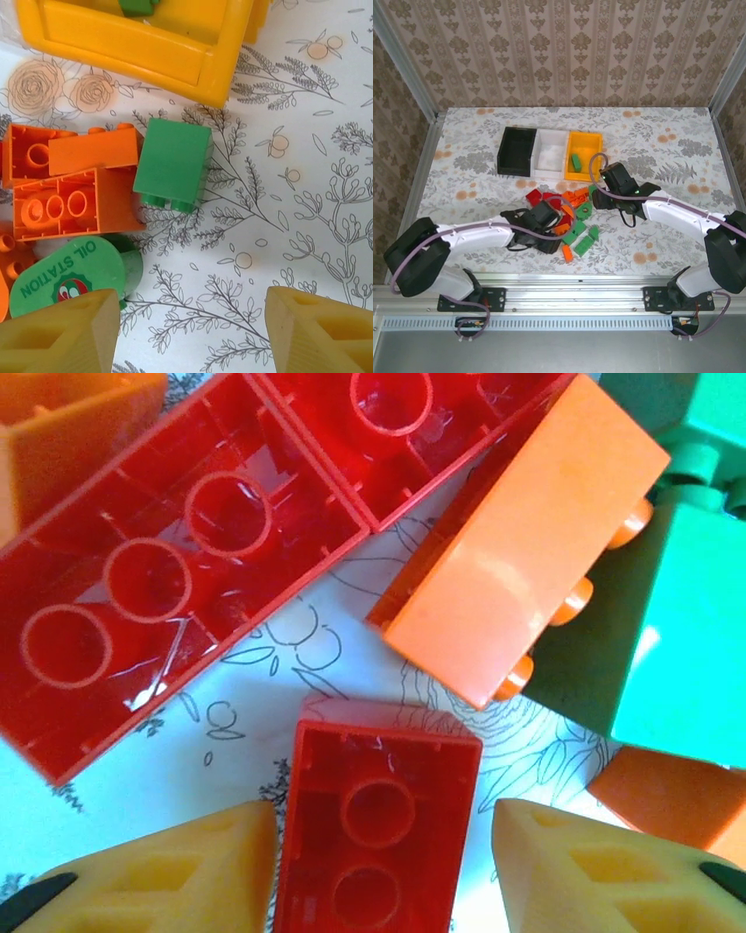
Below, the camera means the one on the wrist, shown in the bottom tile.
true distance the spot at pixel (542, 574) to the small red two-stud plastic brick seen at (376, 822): 5 centimeters
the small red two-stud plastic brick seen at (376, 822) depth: 8 centimeters
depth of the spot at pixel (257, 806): 9 centimeters
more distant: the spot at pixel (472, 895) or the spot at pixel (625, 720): the spot at pixel (472, 895)
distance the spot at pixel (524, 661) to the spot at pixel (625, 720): 2 centimeters
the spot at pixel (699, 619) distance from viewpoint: 7 centimeters
